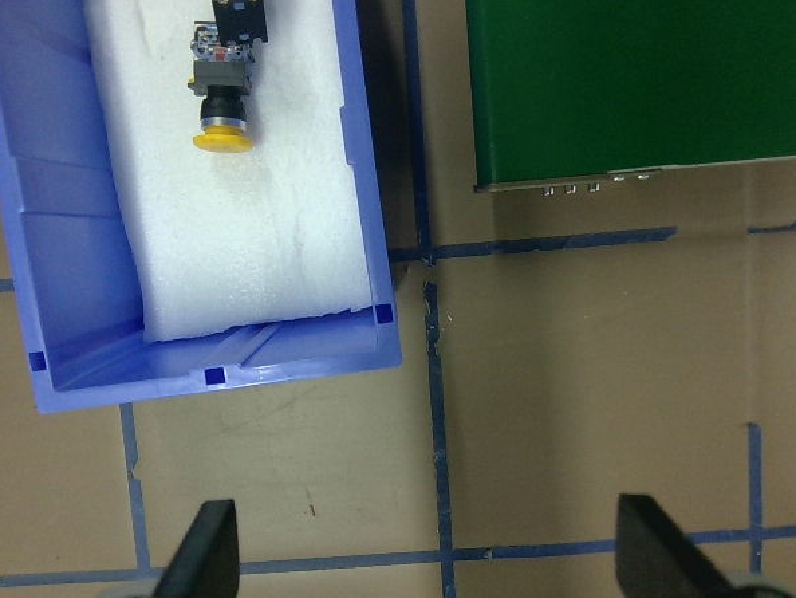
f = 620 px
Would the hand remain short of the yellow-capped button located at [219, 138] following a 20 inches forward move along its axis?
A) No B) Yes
A
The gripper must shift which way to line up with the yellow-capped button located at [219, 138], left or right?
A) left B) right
A
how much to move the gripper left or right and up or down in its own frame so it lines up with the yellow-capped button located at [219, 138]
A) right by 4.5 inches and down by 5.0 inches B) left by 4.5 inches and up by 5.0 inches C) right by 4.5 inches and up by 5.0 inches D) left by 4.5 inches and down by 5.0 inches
B
